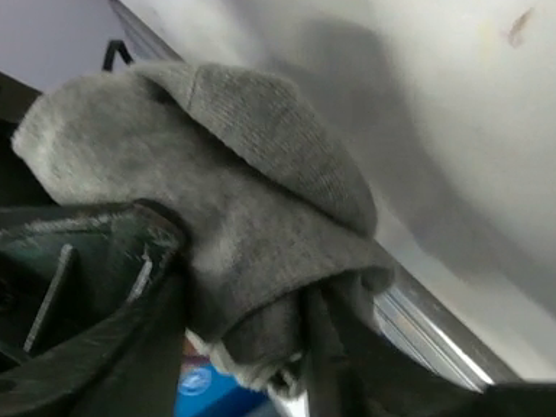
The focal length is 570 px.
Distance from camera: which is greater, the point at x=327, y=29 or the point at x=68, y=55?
the point at x=68, y=55

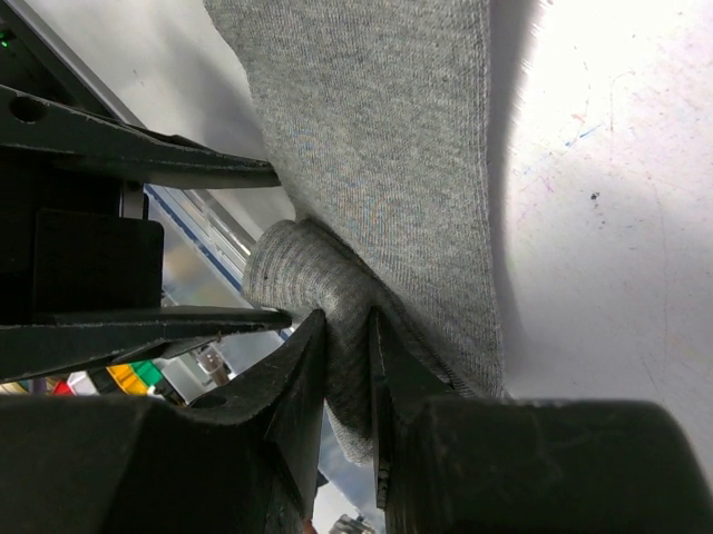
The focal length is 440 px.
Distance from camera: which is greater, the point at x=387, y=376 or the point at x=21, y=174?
the point at x=21, y=174

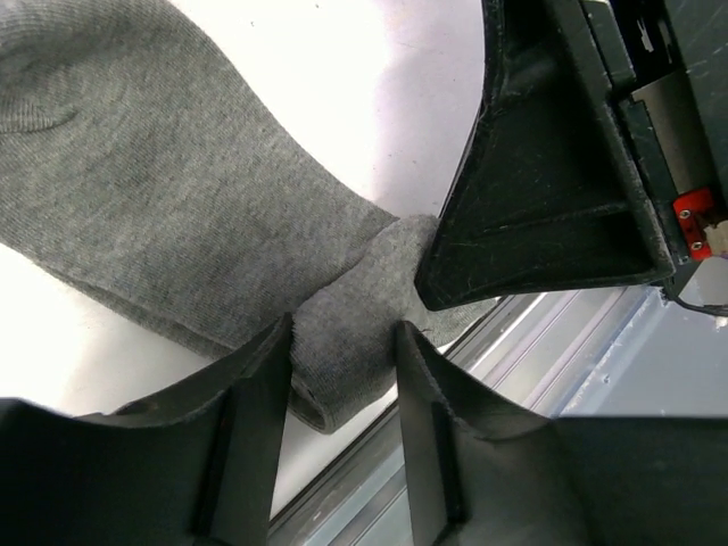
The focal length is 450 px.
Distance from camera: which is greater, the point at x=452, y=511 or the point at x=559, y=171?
the point at x=559, y=171

